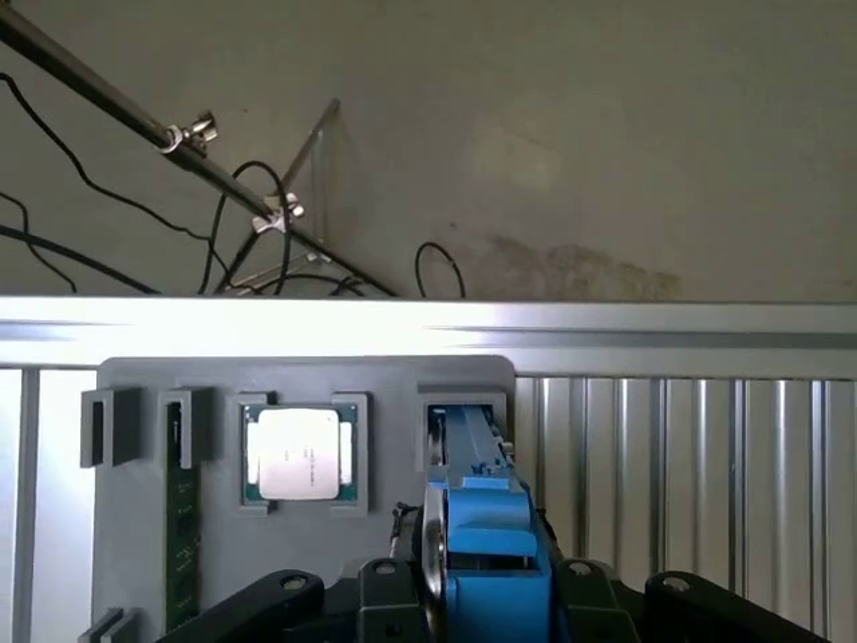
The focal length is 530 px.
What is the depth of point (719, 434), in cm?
26.5
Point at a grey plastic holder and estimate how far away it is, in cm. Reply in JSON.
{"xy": [109, 409], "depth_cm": 23.5}
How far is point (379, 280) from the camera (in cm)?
110.7
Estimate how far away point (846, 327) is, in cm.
26.6
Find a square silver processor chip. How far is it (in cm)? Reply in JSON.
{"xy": [296, 442], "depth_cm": 24.4}
